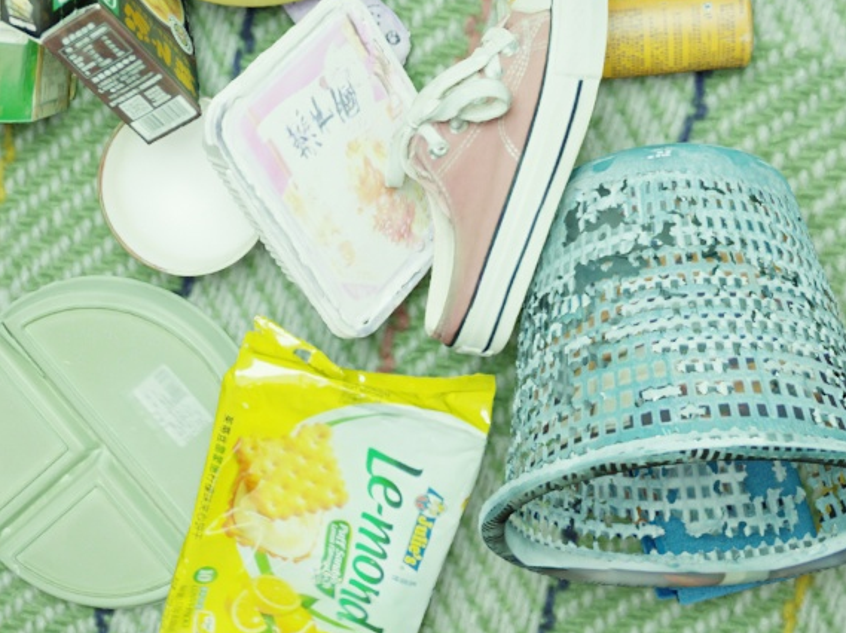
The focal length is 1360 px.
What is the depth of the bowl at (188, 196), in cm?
86.8
